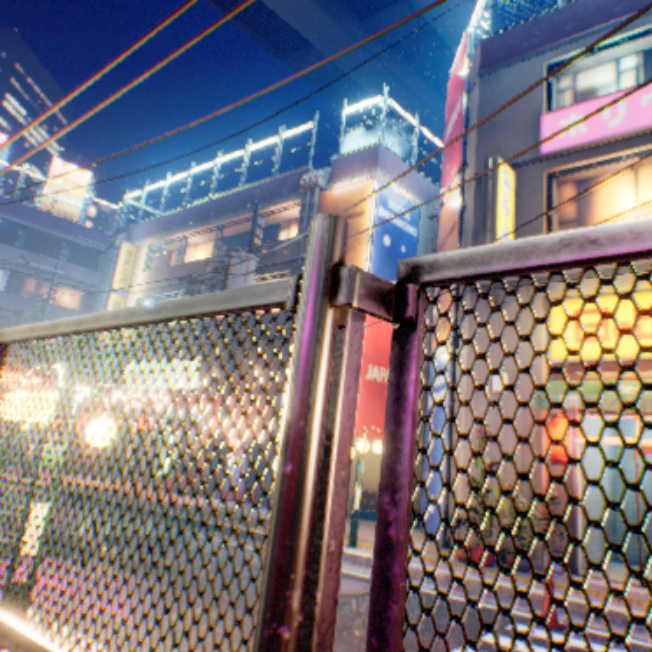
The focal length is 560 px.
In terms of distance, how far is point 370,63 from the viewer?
32.6 metres

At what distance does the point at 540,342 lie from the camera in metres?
11.4

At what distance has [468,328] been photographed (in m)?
12.7

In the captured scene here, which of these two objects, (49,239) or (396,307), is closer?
(396,307)

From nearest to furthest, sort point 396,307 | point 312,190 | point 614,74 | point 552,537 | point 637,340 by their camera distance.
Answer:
point 637,340, point 396,307, point 552,537, point 614,74, point 312,190

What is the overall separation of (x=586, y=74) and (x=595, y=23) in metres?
1.14

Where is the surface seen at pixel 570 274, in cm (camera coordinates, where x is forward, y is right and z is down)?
(1122, 522, -112)

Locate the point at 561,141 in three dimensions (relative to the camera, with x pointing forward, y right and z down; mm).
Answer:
(11838, 5391, -4226)

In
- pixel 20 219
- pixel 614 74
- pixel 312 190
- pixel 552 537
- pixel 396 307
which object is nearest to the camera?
pixel 396 307

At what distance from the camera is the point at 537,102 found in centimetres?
1268

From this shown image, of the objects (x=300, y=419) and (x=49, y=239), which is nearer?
(x=300, y=419)

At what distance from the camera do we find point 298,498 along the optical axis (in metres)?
1.11

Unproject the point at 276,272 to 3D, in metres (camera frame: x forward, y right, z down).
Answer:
(22.53, -1.80, -2.22)

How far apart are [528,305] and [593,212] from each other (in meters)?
12.3

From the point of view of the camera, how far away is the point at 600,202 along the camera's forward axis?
11684mm

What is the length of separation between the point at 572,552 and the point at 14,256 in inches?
1512

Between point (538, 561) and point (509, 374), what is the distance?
143 inches

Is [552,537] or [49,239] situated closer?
[552,537]

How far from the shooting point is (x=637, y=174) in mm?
11224

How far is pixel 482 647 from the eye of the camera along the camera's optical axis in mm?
6643

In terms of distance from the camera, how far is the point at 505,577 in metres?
9.63

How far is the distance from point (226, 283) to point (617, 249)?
61.8 feet

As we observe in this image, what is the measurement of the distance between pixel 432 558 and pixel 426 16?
1073 inches
